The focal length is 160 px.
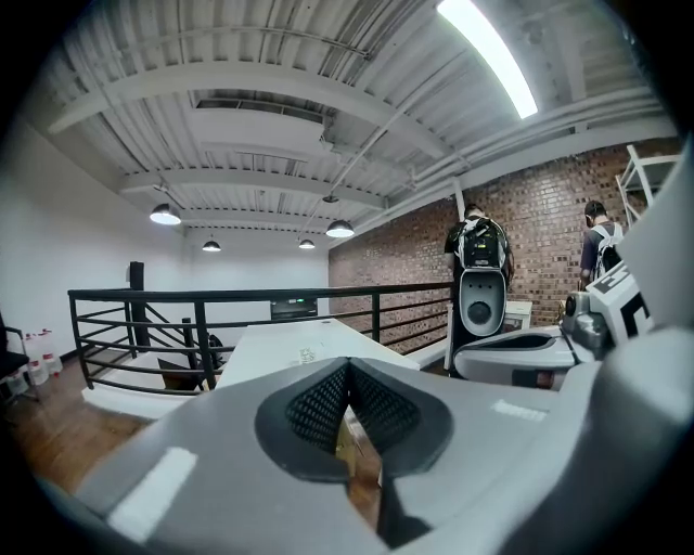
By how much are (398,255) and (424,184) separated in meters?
1.51

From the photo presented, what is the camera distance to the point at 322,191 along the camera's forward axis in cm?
302.3

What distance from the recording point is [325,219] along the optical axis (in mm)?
5307

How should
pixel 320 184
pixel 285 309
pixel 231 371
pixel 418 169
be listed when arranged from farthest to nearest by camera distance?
pixel 285 309
pixel 320 184
pixel 418 169
pixel 231 371

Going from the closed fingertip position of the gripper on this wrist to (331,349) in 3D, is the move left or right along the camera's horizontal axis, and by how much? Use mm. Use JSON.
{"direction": "left", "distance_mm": 70}

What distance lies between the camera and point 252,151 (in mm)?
1625

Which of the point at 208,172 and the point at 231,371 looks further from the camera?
the point at 208,172

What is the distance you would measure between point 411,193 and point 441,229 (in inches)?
42.91

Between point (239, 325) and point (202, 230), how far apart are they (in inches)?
255.94

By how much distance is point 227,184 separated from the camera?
229.3cm

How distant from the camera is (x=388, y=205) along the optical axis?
3.67 m

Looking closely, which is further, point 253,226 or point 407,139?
point 253,226

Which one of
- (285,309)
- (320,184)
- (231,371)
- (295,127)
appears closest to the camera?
(231,371)

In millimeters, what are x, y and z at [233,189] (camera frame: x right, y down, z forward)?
(-2541, -1981, 3011)

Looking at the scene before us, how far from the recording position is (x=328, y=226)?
5444 mm

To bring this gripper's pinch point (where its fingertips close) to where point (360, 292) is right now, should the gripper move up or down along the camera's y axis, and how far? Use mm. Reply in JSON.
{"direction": "down", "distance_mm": 82}

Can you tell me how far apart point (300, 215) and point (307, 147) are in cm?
334.2

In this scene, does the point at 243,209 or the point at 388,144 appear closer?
the point at 388,144

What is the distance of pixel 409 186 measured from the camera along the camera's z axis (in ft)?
8.29

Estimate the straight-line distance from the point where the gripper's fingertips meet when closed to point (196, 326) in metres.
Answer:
1.29

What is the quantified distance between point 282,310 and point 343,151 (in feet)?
20.86

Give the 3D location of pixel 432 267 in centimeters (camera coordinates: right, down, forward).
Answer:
(151.8, -16.8, 270.1)

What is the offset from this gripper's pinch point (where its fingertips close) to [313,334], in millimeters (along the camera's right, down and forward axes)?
(-183, 260, 738)

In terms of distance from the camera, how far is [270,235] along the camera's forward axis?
19.971 ft

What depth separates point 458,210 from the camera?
222.2 centimetres

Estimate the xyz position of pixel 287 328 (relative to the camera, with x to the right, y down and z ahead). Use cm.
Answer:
(-35.7, 32.1, 94.5)

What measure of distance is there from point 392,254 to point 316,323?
2951mm
